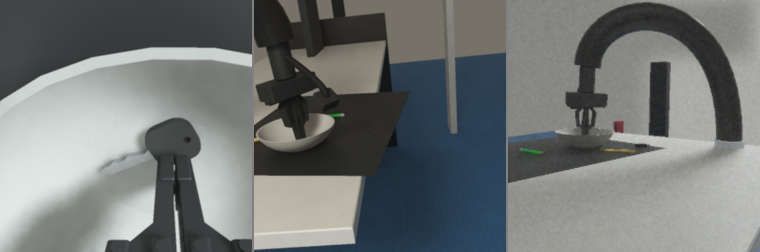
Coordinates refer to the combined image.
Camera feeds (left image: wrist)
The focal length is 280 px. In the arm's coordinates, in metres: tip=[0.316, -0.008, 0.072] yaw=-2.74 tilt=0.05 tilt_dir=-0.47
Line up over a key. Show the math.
Key: pixel (160, 143)
Spot straight below the gripper: (173, 164)
Error right in the image ~ -0.006 m
Error up in the image ~ 0.014 m
Image right, in the arm's axes = (cos(yaw), sin(yaw)) = (cos(-2.74), sin(-2.74)) = (-0.920, -0.391)
Image up, in the arm's axes = (-sin(yaw), cos(yaw)) = (0.391, -0.920)
Move = error right * image right + error up * image up = -0.006 * (-0.920, -0.391) + 0.014 * (0.391, -0.920) = (0.011, -0.011) m
Target = tip + move = (0.316, -0.008) + (0.011, -0.011) = (0.327, -0.019) m
Length of the move = sqrt(0.011**2 + (-0.011)**2) = 0.016 m
Lined up to begin with (within 0.02 m)? 0.016 < 0.02, so yes
